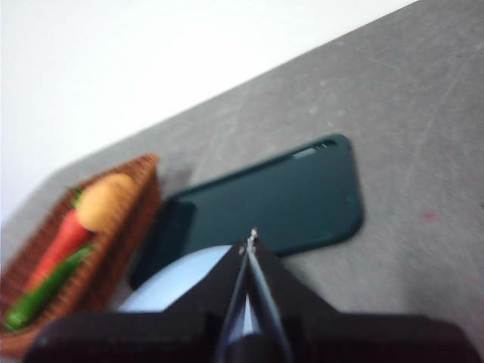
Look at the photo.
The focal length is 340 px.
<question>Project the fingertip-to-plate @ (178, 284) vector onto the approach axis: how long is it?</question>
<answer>153 mm or so.</answer>
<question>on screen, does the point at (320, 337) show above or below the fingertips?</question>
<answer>In the image, the point at (320, 337) is below the fingertips.</answer>
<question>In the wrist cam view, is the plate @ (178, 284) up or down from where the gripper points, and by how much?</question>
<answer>The plate @ (178, 284) is 139 mm down.</answer>
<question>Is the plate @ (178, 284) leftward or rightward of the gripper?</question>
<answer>Looks like left.</answer>
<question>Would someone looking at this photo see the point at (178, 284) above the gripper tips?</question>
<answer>No.</answer>
